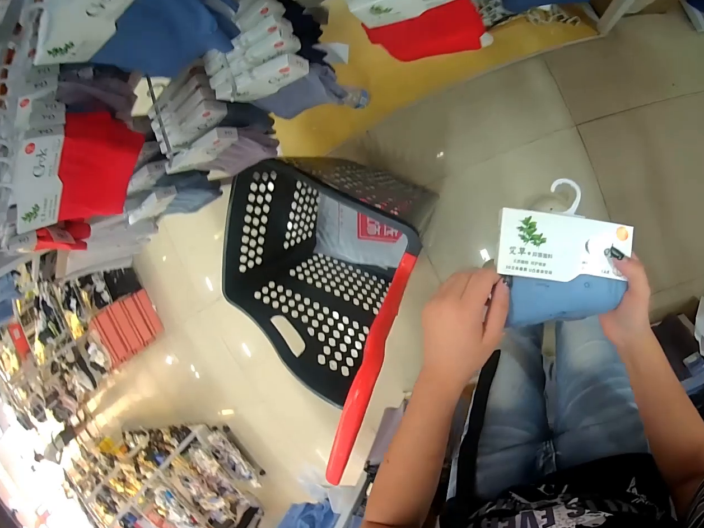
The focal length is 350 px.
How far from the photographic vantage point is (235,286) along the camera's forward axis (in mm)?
848

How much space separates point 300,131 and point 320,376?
0.796 metres

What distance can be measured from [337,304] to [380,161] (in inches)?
19.62

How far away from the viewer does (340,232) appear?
45.15 inches

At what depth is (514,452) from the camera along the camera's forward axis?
38.5cm

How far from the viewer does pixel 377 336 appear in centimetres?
36.5

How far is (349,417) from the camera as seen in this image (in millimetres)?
321

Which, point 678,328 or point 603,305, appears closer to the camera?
point 603,305

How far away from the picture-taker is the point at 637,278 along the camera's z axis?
22.0 cm

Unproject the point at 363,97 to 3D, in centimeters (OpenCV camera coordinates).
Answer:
(1.3, -49.2, 93.7)

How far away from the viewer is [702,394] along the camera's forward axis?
1.410 ft

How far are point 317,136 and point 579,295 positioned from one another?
1012 mm

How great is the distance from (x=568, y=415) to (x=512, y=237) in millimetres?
328

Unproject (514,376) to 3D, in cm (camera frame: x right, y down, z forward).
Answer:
(28.9, 20.3, 55.1)

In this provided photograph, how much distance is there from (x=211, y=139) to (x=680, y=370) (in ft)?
3.437

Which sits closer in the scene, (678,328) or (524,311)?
(524,311)

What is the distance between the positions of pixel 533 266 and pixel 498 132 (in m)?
0.772

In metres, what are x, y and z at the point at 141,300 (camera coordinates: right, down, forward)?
(-1.343, 0.181, 1.872)

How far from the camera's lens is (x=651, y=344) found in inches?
8.93

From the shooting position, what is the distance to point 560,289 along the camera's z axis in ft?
0.863
